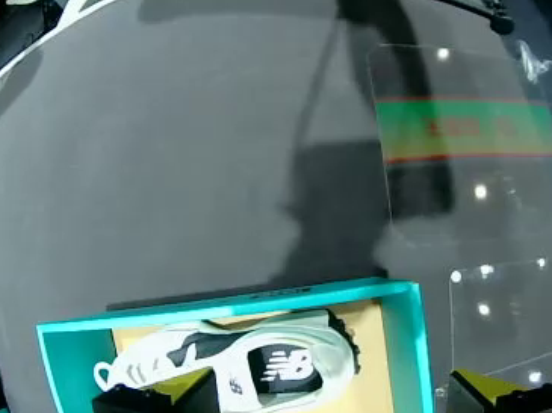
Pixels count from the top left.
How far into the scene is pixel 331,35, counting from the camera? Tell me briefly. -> About 42.0cm.
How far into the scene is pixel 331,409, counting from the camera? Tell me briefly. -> About 31.9cm.
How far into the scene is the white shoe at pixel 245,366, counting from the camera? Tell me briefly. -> About 24.9cm.
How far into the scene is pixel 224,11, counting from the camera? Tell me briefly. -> About 46.0cm.
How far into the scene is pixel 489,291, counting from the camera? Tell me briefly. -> About 32.1cm.
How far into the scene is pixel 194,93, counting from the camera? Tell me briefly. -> About 43.0cm.
